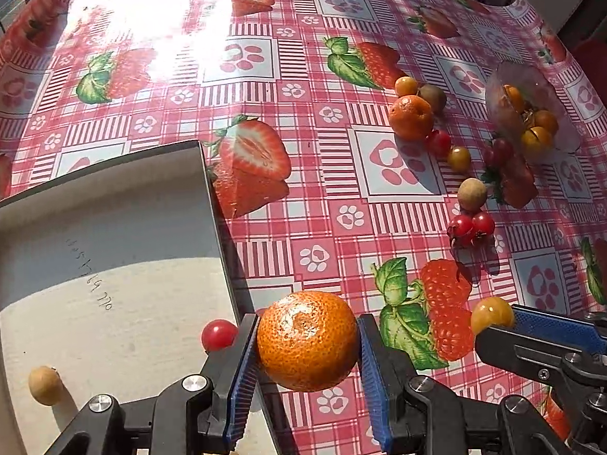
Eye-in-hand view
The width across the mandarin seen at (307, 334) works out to 3.6 cm.
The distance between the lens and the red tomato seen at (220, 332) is 16.8 cm.
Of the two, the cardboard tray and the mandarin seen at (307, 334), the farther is the cardboard tray.
